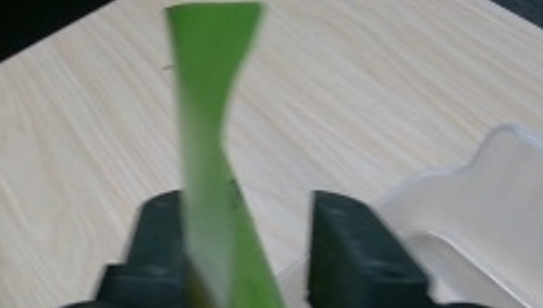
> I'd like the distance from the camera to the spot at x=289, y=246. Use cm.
31.9cm
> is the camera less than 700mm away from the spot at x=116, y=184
Yes
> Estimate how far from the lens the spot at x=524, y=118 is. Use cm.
36.5cm
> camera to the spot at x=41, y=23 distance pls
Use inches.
35.1in
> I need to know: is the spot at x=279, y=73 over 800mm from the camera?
No
